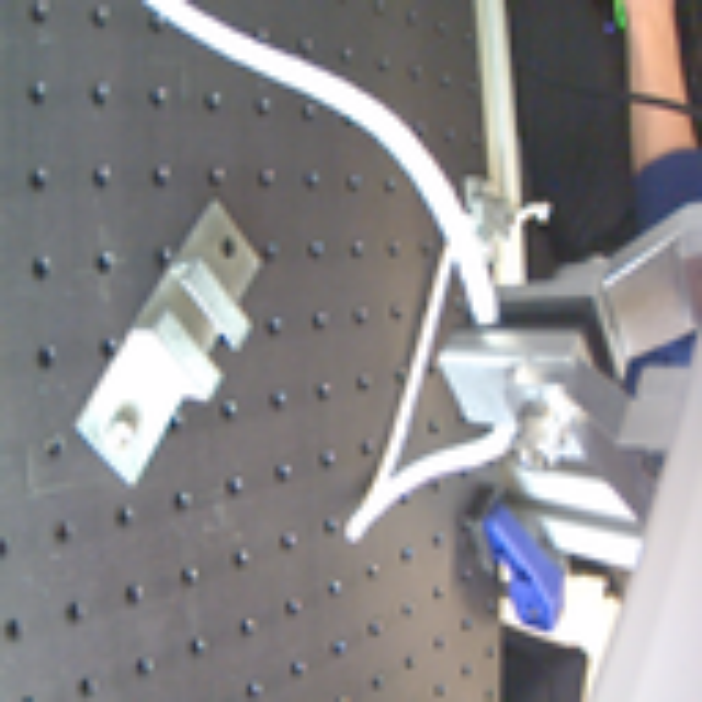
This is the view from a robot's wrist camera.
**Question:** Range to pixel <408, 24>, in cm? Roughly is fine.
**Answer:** 30cm.

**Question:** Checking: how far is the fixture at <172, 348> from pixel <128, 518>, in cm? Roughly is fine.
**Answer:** 6cm.

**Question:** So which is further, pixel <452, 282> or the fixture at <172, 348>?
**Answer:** Pixel <452, 282>.

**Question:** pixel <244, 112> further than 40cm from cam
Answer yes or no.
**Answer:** No.

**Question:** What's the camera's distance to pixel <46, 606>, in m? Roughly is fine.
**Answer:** 0.19m.

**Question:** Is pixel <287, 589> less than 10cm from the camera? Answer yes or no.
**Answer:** No.

